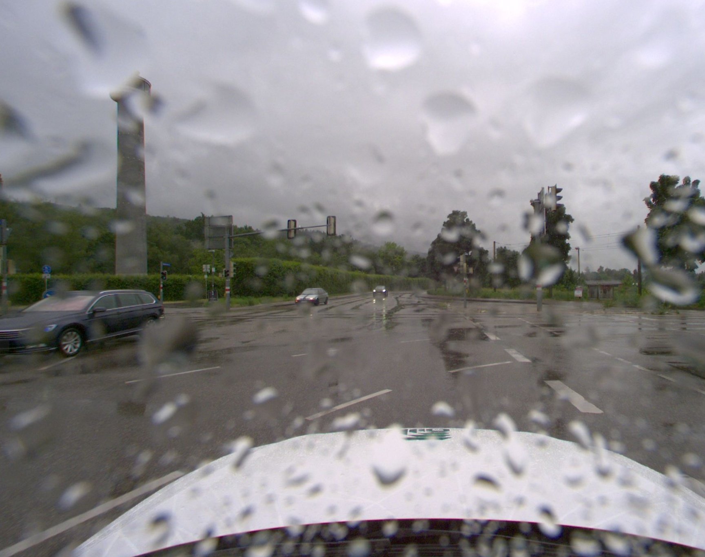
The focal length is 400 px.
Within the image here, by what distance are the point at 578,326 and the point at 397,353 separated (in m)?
7.76

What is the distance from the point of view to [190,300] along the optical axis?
45162mm

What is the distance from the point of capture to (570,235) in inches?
1295

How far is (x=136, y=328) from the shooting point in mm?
12107

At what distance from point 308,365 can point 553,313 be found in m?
15.5

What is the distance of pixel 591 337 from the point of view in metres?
9.92

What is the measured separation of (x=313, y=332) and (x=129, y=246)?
78.9m

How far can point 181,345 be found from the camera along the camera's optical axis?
11.1 meters

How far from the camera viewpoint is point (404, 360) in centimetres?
778

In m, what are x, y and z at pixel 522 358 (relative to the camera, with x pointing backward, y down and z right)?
(-7.43, 1.58, 3.39)

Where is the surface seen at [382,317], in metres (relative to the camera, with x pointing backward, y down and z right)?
(-18.05, 1.76, 1.43)

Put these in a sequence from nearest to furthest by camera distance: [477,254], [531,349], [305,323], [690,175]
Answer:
[531,349]
[305,323]
[690,175]
[477,254]

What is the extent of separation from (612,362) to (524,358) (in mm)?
1587

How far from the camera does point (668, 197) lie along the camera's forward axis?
87.4 feet

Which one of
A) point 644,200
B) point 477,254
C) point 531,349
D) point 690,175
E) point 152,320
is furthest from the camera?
point 477,254

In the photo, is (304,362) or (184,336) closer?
(304,362)

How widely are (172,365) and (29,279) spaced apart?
37.6 metres

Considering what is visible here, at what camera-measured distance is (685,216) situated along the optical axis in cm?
2329

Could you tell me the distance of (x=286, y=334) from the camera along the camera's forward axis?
502 inches

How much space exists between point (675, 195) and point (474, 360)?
96.3ft

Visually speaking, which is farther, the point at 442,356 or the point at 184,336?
the point at 184,336

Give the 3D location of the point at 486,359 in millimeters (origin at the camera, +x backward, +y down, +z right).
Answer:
(-7574, 1593, 2685)

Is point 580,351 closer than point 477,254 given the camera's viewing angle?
Yes
